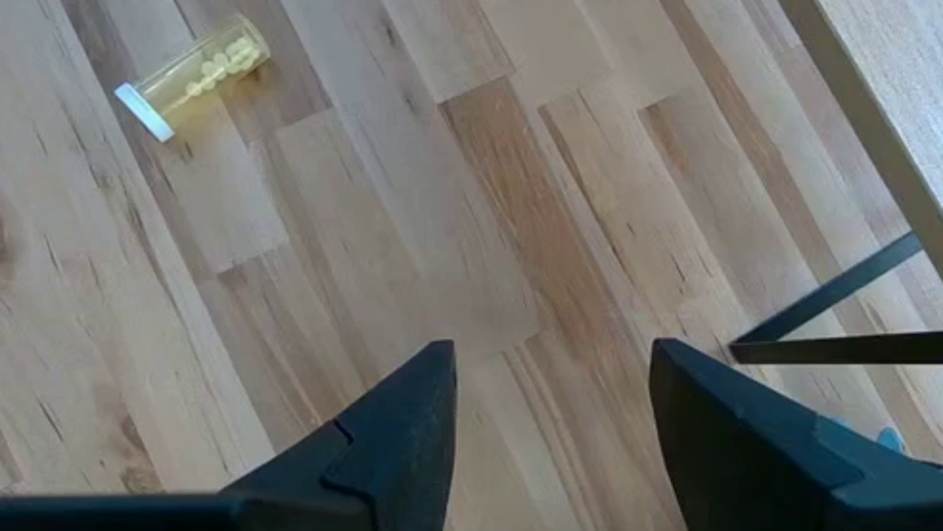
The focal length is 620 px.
As seen by the hand camera, should the hand move up or down to line up on the yellowish bottle?
The gripper should go up.
Which way is the white cap at <129, 94> from the hand, and how far along each of the hand's axes in millimetres?
The move is 165 millimeters to the left, 30 millimeters up and 163 millimeters forward.
quick check: the yellowish bottle left or right of the tool tip
Should be left.
How far does the hand need to go straight ahead to be even with the yellowish bottle in millimetres?
Roughly 197 millimeters.
